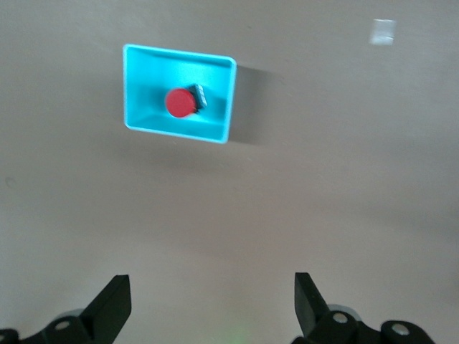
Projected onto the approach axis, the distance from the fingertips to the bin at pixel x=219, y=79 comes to 25.9 cm.
